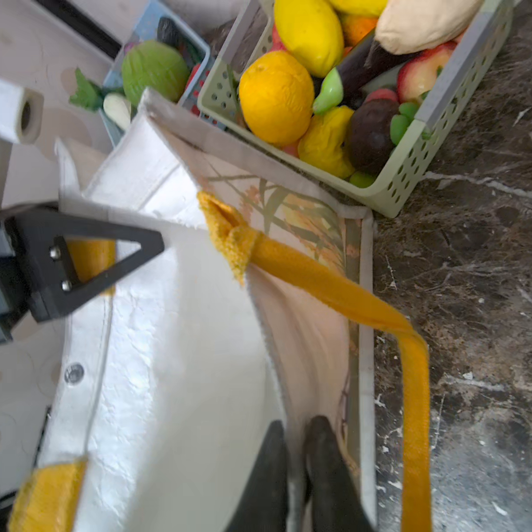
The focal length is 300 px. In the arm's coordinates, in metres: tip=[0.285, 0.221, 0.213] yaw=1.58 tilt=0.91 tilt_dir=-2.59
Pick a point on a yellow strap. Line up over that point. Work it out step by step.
Yellow strap: pixel (47, 497)
Going straight down, the gripper lands at: (425, 383)
Offset right in the image ~ -0.198 m
Offset up in the image ~ -0.059 m
Image right, in the arm's axes = (cos(yaw), sin(yaw)) = (cos(1.58), sin(1.58)) = (-0.009, 1.000)
Image up, in the arm's axes = (-sin(yaw), cos(yaw)) = (-1.000, -0.009)
Move = offset right * image right + offset up * image up = -0.198 * (-0.009, 1.000) + (-0.059) * (-1.000, -0.009) = (0.061, -0.197) m
Goal = tip + move = (0.285, 0.221) + (0.061, -0.197) = (0.346, 0.024) m
Distance to move = sqrt(0.061**2 + (-0.197)**2) = 0.206 m
Lined up already (within 0.02 m)? 0.206 >= 0.02, so no
